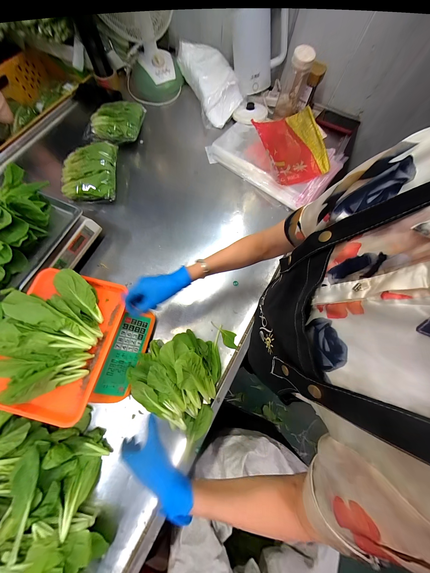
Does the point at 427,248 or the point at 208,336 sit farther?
the point at 208,336

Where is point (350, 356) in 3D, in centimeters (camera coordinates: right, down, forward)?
(13.4, 7.0, 18.6)

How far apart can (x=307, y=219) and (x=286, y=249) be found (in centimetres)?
10.0

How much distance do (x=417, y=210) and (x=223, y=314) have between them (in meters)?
0.46

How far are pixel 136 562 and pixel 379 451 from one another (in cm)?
56.8

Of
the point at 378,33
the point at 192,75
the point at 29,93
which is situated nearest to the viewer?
the point at 378,33

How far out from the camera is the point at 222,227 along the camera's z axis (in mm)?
671

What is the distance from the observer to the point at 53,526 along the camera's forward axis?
39.2 cm

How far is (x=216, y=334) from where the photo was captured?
0.55 meters

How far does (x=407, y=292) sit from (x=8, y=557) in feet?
2.58

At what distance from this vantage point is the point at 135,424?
0.48m

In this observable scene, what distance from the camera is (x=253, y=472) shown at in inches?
25.10

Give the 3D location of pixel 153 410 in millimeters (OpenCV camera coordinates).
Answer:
(-146, 296, 451)

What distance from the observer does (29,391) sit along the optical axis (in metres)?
0.36

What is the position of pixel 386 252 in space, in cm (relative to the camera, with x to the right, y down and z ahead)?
(16.8, -3.4, 18.5)

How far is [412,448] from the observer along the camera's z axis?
14.2 centimetres

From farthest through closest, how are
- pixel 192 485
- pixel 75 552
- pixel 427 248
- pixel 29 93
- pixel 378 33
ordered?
pixel 29 93, pixel 378 33, pixel 75 552, pixel 192 485, pixel 427 248

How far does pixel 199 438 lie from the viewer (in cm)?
44.6

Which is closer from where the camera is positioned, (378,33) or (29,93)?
(378,33)

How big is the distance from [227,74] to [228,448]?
1461 mm

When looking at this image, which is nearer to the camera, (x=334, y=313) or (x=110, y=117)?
(x=334, y=313)

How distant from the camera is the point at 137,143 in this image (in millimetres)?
795

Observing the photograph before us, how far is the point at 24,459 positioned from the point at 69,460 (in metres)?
0.08
